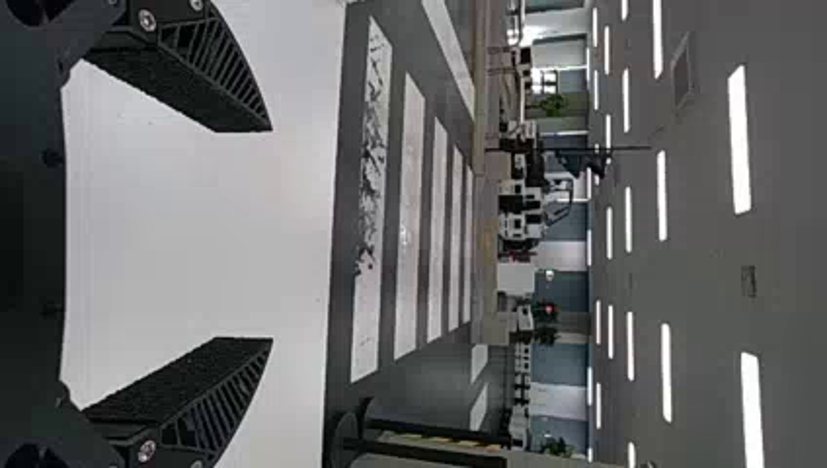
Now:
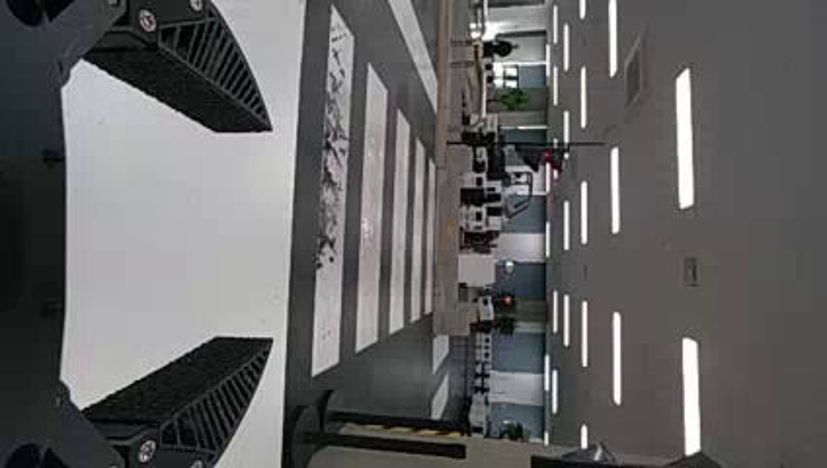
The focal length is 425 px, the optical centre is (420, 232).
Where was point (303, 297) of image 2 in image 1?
[342, 303]
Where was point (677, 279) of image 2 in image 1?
[733, 289]
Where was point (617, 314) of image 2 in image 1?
[666, 326]
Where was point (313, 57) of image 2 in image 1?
[352, 68]
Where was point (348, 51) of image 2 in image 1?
[386, 60]
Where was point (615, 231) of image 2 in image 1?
[662, 238]
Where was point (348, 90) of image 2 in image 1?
[386, 99]
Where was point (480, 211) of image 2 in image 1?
[519, 219]
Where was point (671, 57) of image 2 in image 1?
[722, 56]
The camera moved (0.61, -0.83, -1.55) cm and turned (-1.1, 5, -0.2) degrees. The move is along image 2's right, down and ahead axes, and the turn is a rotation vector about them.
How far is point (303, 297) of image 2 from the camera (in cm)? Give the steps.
In image 1: (342, 303)
Lens distortion: small
Without the rotation = (342, 303) rotated by (1.1, -5, 0.2) degrees = (303, 296)
Disparity in y = 296 - 297 = -1 px, too small to triangulate
Estimated depth ≈ 230.4 cm
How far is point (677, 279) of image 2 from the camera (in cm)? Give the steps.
In image 1: (733, 289)
Lens distortion: small
Without the rotation = (733, 289) rotated by (1.1, -5, 0.2) degrees = (678, 279)
Disparity in x = 678 - 677 = 1 px, too small to triangulate
Estimated depth ≈ 395.5 cm
